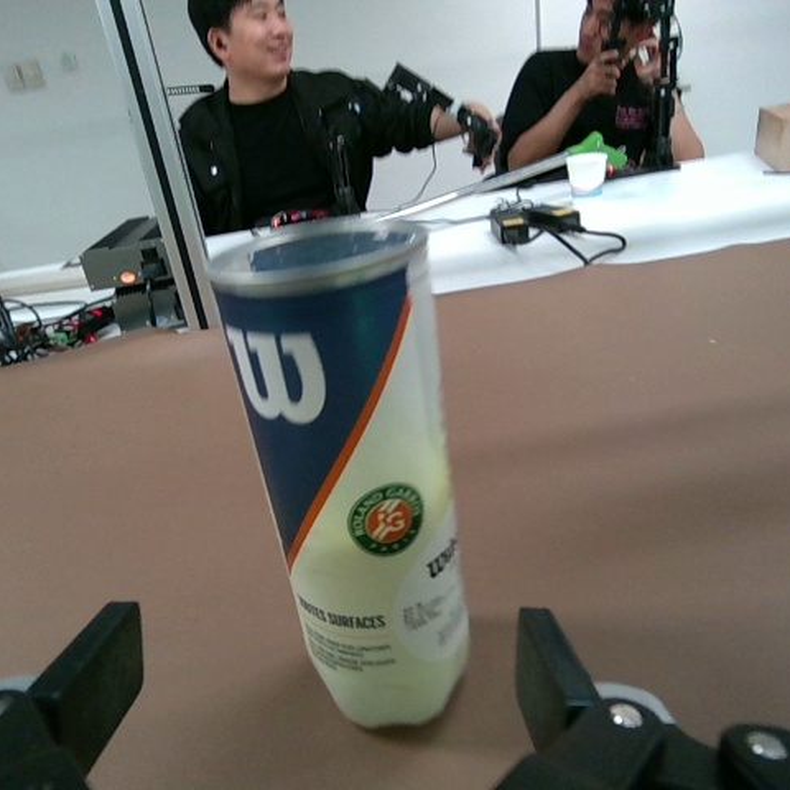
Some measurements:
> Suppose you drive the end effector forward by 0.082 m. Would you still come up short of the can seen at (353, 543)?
no
